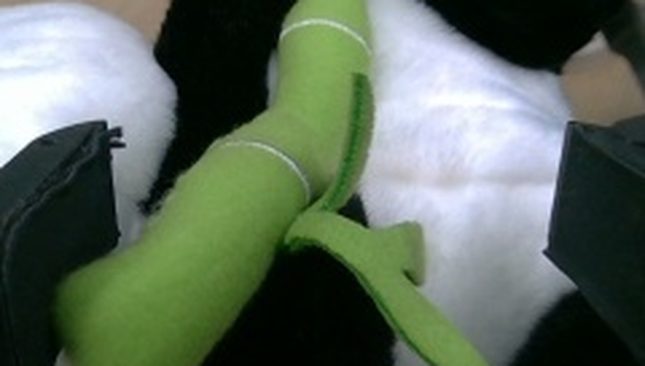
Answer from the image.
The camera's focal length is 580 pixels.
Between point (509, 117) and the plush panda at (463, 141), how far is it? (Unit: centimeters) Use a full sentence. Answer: From the plush panda at (463, 141) to point (509, 117) it is 1.3 centimeters.
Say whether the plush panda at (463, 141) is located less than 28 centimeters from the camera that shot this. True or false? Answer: True
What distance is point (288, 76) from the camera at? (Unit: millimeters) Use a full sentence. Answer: Point (288, 76) appears at a camera distance of 124 millimeters.
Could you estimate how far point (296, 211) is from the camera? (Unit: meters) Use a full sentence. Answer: The depth of point (296, 211) is 0.106 meters.
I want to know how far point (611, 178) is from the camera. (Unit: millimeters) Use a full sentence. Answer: Point (611, 178) is at a depth of 84 millimeters.
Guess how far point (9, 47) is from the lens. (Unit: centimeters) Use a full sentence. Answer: The z-distance from the camera to point (9, 47) is 11.9 centimeters.
